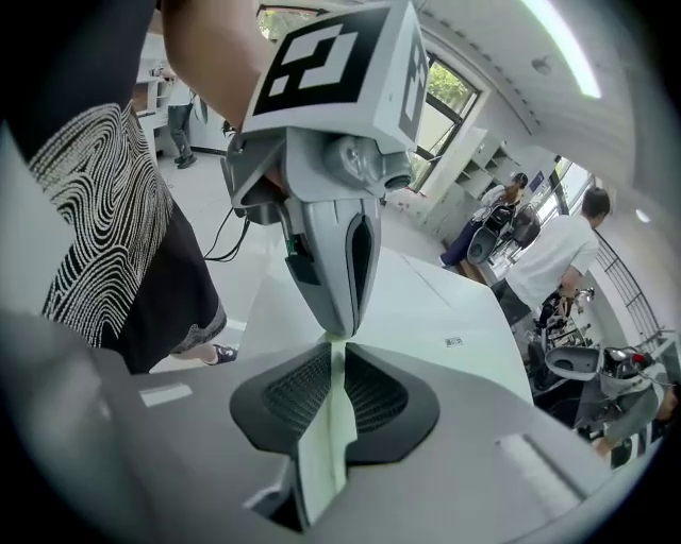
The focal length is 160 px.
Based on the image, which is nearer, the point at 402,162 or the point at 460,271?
the point at 402,162

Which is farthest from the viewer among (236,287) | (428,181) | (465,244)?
(428,181)

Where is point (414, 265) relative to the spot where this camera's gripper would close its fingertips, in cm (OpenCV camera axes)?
(17.7, -5.6, 25.0)

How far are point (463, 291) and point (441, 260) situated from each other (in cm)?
214.6

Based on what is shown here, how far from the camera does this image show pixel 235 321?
0.839 meters

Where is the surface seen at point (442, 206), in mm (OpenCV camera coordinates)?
(1601, -950, 2242)

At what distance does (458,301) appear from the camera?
1.104ft

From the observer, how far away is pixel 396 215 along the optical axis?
2.571 m

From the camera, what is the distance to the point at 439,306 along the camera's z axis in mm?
299

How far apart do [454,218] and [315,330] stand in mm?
3070

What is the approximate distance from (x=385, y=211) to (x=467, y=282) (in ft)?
7.555

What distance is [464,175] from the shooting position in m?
1.905

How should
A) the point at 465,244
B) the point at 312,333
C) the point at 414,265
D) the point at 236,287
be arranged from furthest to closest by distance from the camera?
the point at 465,244, the point at 236,287, the point at 414,265, the point at 312,333

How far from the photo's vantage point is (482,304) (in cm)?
37.9

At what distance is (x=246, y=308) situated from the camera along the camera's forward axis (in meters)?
0.909

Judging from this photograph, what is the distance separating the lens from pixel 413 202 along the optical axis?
2484mm

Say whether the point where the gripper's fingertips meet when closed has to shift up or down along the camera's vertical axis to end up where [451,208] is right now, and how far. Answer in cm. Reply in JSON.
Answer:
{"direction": "up", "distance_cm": 99.1}

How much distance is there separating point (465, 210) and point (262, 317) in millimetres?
3158

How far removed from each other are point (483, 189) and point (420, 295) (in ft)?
8.900

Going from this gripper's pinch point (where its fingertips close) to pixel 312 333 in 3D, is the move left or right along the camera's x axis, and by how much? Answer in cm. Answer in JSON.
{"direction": "left", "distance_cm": 2.7}

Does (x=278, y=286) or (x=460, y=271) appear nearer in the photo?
(x=278, y=286)

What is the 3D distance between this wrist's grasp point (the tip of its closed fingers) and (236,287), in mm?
1113

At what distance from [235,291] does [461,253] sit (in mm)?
2605

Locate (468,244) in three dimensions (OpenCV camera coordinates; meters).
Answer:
(1.738, -0.293, 1.863)

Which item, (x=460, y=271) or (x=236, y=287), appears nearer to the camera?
(x=236, y=287)

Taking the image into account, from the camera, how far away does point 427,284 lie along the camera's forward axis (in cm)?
33.0

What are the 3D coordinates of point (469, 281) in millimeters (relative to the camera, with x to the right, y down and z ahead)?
(408, 47, 433)
